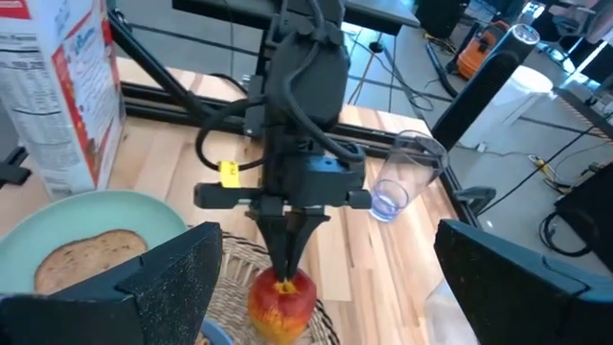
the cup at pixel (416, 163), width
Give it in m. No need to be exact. Roughly 0.07m.
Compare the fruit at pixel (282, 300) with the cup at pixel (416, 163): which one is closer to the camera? It looks like the fruit is nearer.
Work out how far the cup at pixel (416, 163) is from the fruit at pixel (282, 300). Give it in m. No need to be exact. roughly 0.27m
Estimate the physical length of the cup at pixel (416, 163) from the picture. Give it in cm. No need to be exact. Looks like 16cm.
